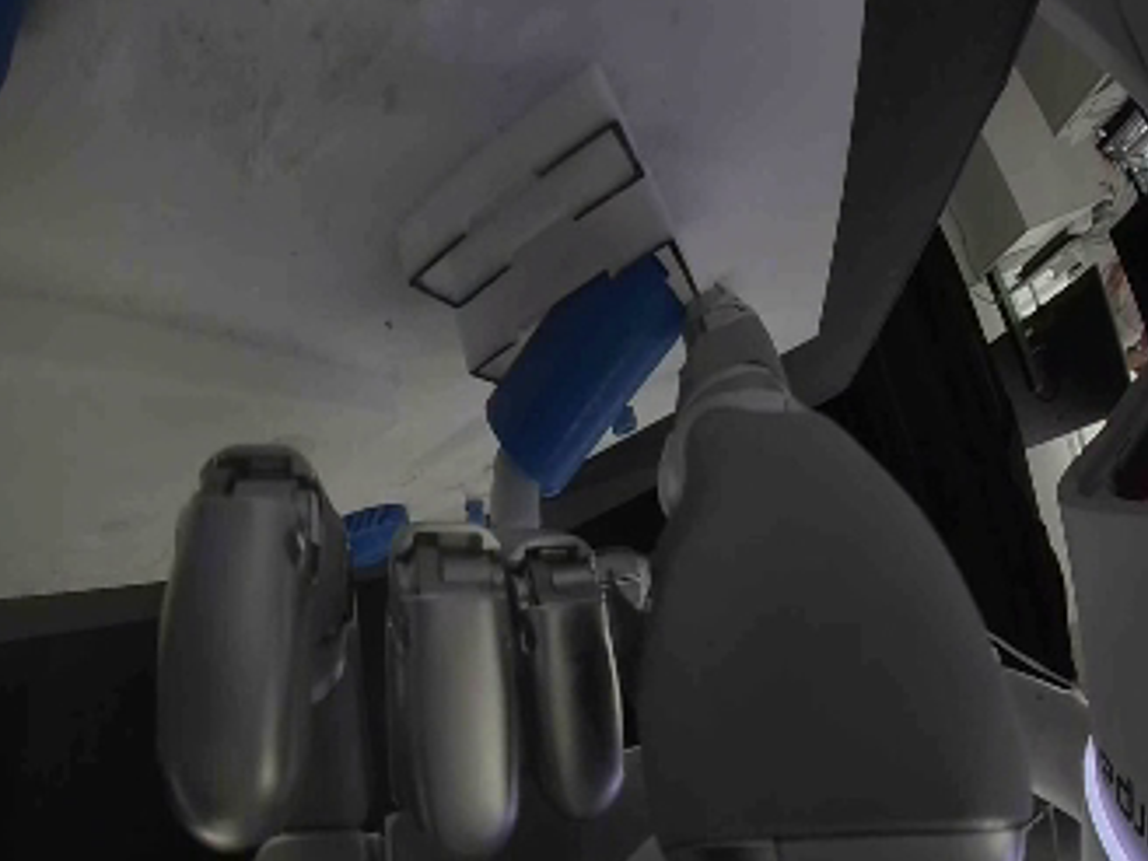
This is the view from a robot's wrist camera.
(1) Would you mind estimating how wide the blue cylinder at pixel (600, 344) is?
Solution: That'd be about 0.029 m.
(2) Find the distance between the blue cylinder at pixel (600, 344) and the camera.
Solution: It's about 0.120 m away.
